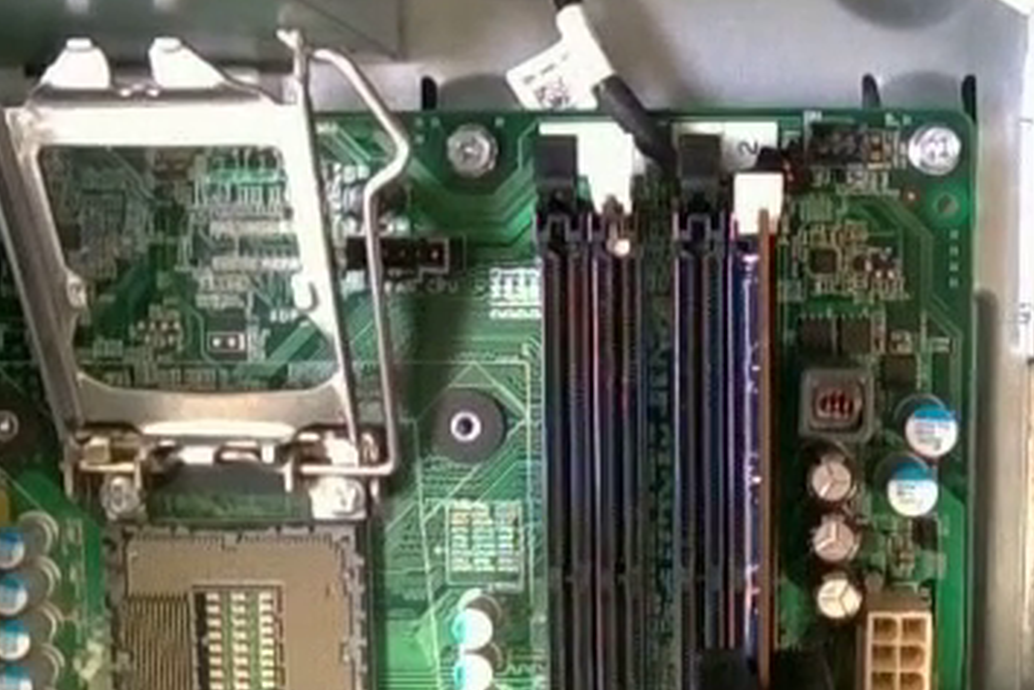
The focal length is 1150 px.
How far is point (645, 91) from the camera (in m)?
0.189
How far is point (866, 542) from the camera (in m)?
0.182
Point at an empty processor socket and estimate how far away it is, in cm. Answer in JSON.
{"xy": [249, 665], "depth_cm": 18.7}
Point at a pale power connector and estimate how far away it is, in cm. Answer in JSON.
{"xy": [895, 665], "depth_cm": 17.6}
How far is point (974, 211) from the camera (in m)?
0.183
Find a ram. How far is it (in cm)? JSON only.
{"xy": [758, 464], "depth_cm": 16.5}
